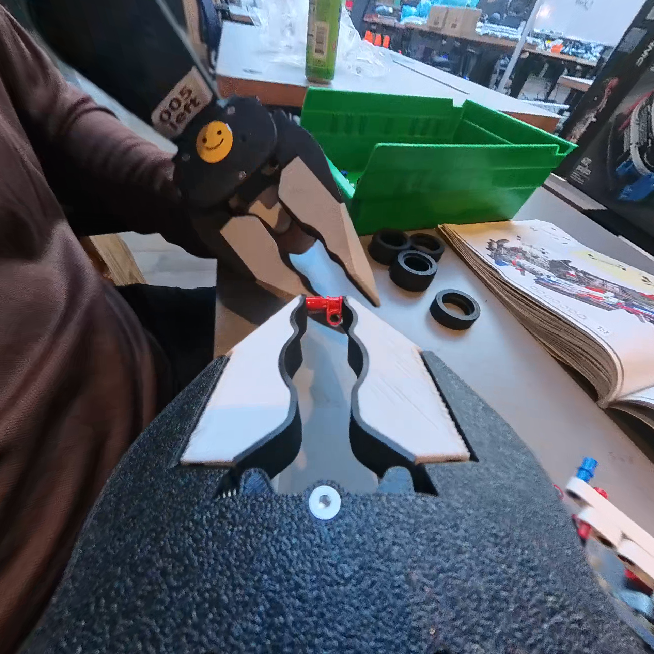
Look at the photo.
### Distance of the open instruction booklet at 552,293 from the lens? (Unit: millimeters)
Its depth is about 266 millimeters.

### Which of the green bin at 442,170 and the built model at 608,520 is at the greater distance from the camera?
The green bin is further away.

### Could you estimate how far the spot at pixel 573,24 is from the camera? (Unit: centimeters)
Maybe 211.2 centimeters.

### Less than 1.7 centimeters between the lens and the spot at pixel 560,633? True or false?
False.

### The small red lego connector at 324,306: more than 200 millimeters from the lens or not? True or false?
False.

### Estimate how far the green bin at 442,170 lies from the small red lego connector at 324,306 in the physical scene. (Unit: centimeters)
I'd say 25.8 centimeters.

